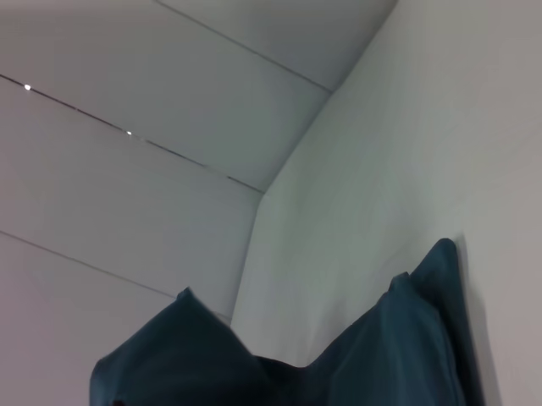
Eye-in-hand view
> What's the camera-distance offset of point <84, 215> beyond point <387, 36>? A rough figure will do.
22 centimetres.
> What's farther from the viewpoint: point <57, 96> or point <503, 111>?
Point <57, 96>.
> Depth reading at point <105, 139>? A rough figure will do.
125 centimetres.
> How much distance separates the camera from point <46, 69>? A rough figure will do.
118 centimetres.
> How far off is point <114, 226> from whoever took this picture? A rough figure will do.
115 centimetres.
